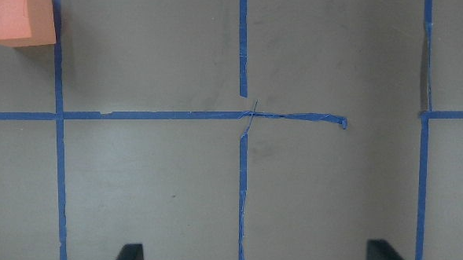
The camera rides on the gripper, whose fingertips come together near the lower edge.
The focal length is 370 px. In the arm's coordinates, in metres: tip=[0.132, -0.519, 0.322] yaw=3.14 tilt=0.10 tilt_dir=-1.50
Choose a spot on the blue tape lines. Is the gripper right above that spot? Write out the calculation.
Blue tape lines: pixel (244, 23)
Where the gripper would land: (239, 161)
Gap right in the image ≈ 0.011 m
Gap up in the image ≈ 0.180 m
Image right, in the arm's axes = (cos(yaw), sin(yaw)) = (cos(3.14), sin(3.14)) = (-1.000, 0.002)
Image up, in the arm's axes = (-sin(yaw), cos(yaw)) = (-0.002, -1.000)
Move = gap right × image right + gap up × image up = 0.011 × (-1.000, 0.002) + 0.180 × (-0.002, -1.000) = (-0.011, -0.180) m
New position = tip + move = (0.132, -0.519) + (-0.011, -0.180) = (0.121, -0.699) m
Length of the move = √((-0.011)² + (-0.180)²) = 0.180 m
Lined up (within 0.02 m)? 0.180 ≥ 0.02, so no
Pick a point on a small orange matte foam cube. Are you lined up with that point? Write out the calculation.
Small orange matte foam cube: pixel (16, 15)
Where the gripper would land: (239, 161)
Gap right in the image ≈ -0.254 m
Gap up in the image ≈ 0.183 m
Image right, in the arm's axes = (cos(yaw), sin(yaw)) = (cos(3.14), sin(3.14)) = (-1.000, 0.002)
Image up, in the arm's axes = (-sin(yaw), cos(yaw)) = (-0.002, -1.000)
Move = gap right × image right + gap up × image up = -0.254 × (-1.000, 0.002) + 0.183 × (-0.002, -1.000) = (0.254, -0.184) m
New position = tip + move = (0.132, -0.519) + (0.254, -0.184) = (0.386, -0.703) m
Length of the move = √(0.254² + (-0.184)²) = 0.314 m
Lined up (within 0.02 m)? 0.314 ≥ 0.02, so no
